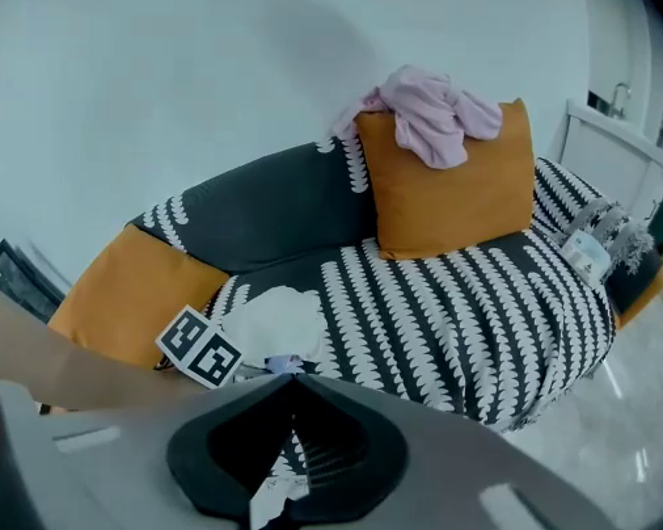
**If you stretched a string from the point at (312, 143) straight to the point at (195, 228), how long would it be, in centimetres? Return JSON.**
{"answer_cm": 40.3}

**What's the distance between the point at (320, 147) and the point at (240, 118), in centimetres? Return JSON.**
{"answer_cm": 22.0}

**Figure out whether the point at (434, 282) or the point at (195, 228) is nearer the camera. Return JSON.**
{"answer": "point at (434, 282)"}

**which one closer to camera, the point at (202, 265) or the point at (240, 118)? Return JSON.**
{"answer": "point at (240, 118)"}

